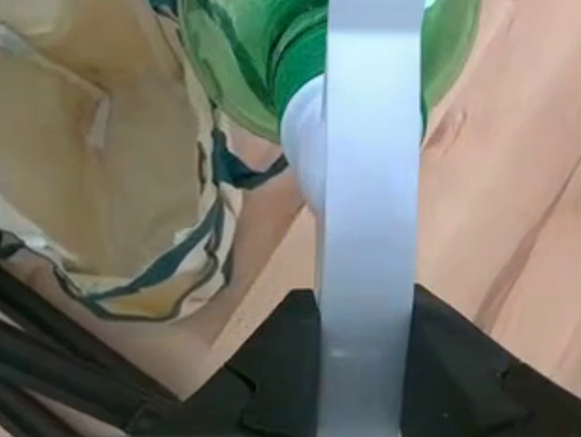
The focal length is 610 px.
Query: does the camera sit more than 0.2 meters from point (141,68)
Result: Yes.
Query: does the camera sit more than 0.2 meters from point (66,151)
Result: Yes.
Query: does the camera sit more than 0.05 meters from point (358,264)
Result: Yes.
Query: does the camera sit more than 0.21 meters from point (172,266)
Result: Yes.
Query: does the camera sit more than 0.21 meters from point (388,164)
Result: No.
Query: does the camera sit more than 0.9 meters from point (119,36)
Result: No.
